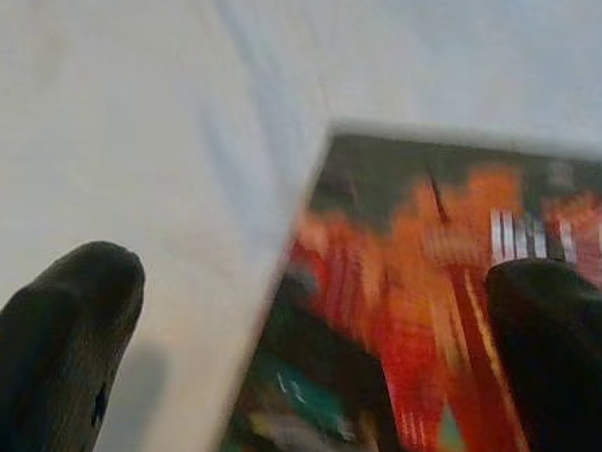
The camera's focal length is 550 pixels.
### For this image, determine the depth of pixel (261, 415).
around 124 mm

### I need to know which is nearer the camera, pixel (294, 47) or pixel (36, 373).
pixel (36, 373)

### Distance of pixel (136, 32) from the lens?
around 266 mm

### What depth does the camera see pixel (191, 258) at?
around 160 mm

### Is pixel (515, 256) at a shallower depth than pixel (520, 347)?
no

